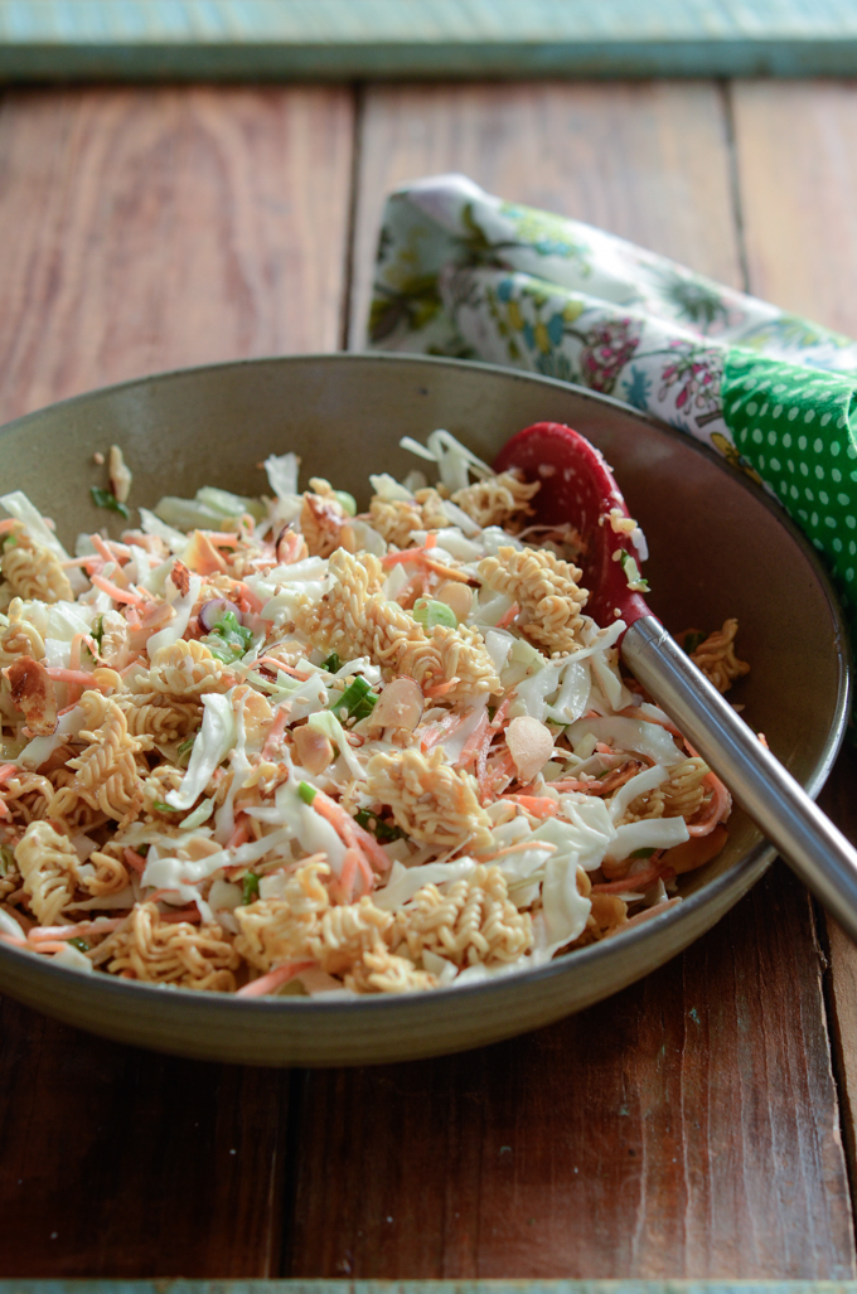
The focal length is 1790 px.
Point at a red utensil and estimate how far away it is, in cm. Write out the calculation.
Position in the image: (582, 508)
Opposite edges: (536, 425), (634, 619)
Size in the image = √((634 − 536)² + (619 − 425)²) = 217 px
Real size ≈ 7.2 cm
Depth = focal length × real size ÷ size in the image = 1790 × 7.2 ÷ 217 = 59.4 cm
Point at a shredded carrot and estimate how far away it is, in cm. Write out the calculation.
Position in the image: (350, 830)
Opposite edges: (315, 795), (388, 870)
Size in the image = √((388 − 315)² + (870 − 795)²) = 105 px
Real size ≈ 3.0 cm
Depth = focal length × real size ÷ size in the image = 1790 × 3.0 ÷ 105 = 51.1 cm
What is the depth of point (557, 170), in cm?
84.7
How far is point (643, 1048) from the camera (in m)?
0.516
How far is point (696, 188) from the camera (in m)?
0.831
